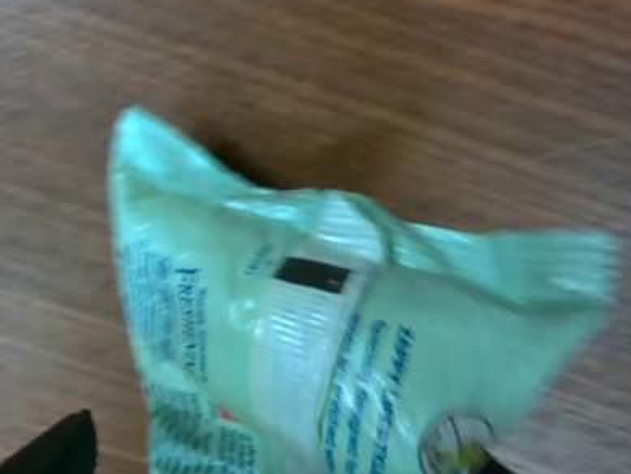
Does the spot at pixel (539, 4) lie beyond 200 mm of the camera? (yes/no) No.
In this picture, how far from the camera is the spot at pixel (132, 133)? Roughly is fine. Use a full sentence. In camera coordinates, the spot at pixel (132, 133) has a depth of 107 mm.
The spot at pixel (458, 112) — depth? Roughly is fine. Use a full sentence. The photo places the spot at pixel (458, 112) at a depth of 109 mm.
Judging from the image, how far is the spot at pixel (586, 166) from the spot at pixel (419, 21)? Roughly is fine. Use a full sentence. Measured in 3D, the distance from the spot at pixel (586, 166) to the spot at pixel (419, 21) is 45 mm.
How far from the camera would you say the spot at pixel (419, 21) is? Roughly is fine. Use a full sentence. By my estimate, the spot at pixel (419, 21) is 104 mm from the camera.
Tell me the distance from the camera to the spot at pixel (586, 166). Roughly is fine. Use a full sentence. The photo places the spot at pixel (586, 166) at a depth of 113 mm.
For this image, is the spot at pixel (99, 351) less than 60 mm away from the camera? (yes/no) No.
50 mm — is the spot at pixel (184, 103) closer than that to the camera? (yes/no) No.
